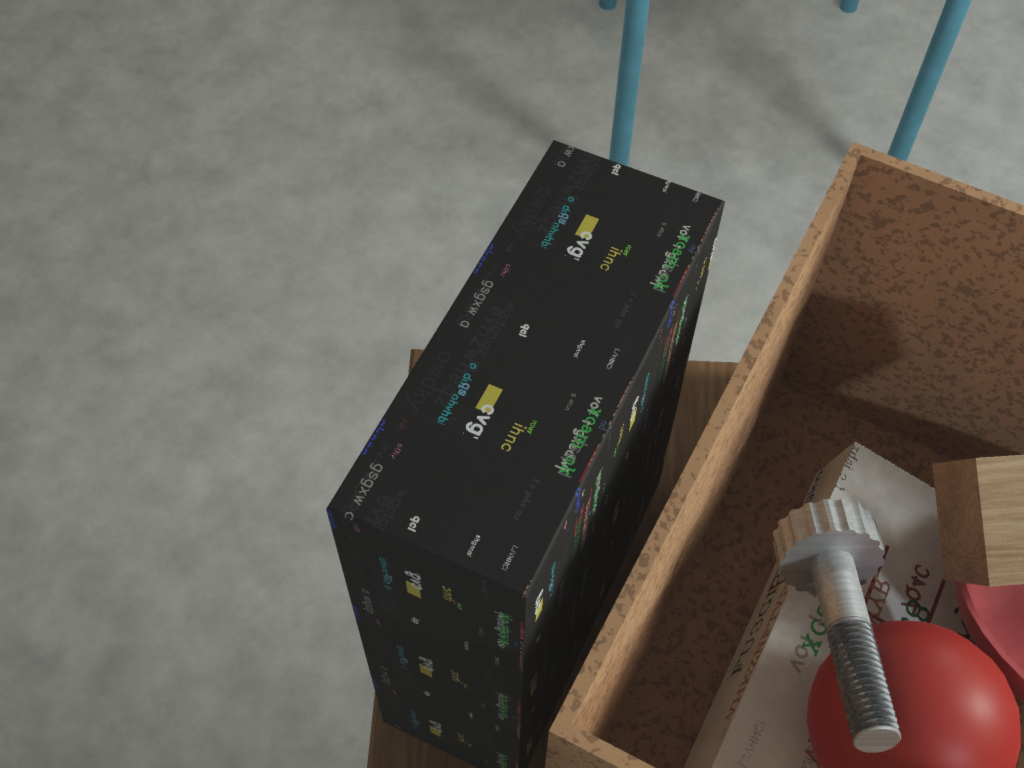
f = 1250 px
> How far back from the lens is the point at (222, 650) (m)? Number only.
1.40
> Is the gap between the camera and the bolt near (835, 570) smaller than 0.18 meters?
No
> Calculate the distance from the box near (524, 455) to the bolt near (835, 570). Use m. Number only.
0.14
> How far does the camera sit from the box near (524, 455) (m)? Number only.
0.37
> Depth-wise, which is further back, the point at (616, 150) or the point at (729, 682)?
point at (616, 150)
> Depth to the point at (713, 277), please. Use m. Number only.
1.68
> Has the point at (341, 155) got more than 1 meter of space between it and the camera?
Yes
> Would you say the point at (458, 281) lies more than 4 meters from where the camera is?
No
